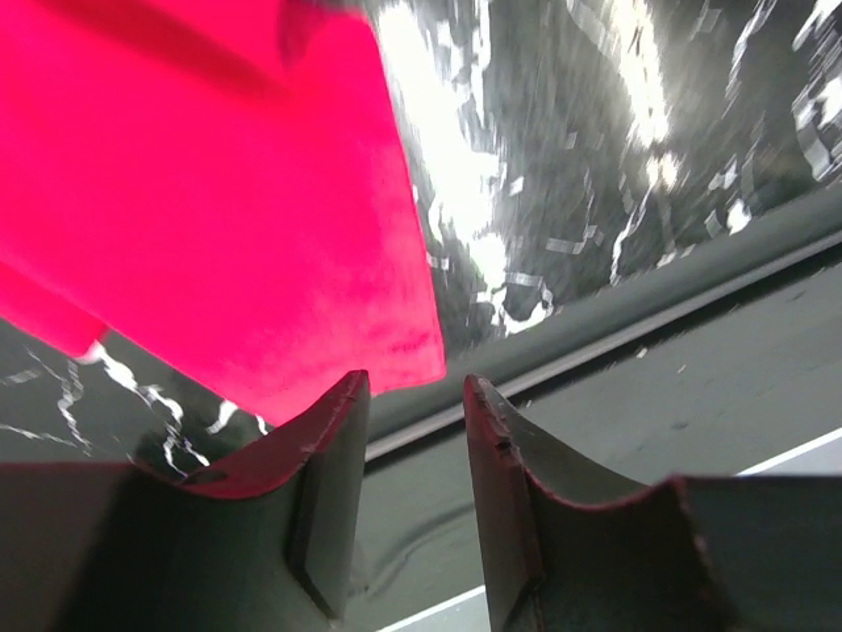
**Question:** Seen in this image, does the gripper lie right or left of the grey rail at [632, 328]?
**Answer:** left

**Question:** right or left: where does the light at [459, 187] have to go to get to the grey rail at [632, 328]?
**Answer:** right

**Question:** In this photo, which way must the light at [459, 187] travel vertically to reach the grey rail at [632, 328]: up or down?
**Answer:** down

